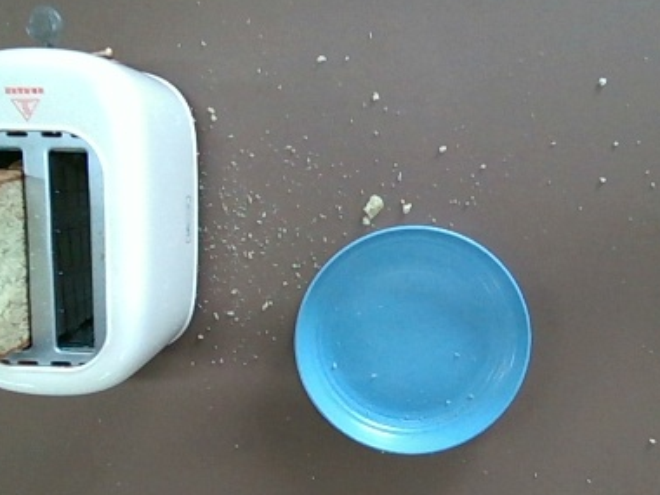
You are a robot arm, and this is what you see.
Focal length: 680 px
Operator: Depth of the toaster near [124, 221] from the viewer?
a) 16 inches b) 25 inches
Robot: a
Operator: Which is nearer in depth, the blue plate near [412, 339] or the surface at [162, 197]?
a) the surface at [162, 197] b) the blue plate near [412, 339]
Robot: a
Operator: does the camera sit more than 10 inches from the surface at [549, 403]
a) Yes b) No
Robot: a
Operator: What is the distance between the camera and the surface at [186, 54]?
a) 22 inches b) 44 inches
Robot: a
Operator: Work out how far the surface at [607, 268] is from the camera's viewpoint.
a) 37 inches b) 23 inches
Robot: b
Operator: Work out how far the surface at [101, 403] is from the camera's viewpoint.
a) 13 inches b) 24 inches
Robot: b
